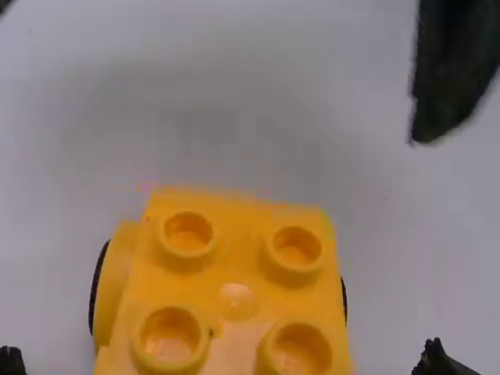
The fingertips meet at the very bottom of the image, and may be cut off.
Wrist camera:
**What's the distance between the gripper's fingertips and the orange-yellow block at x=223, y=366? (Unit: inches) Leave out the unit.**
1.2

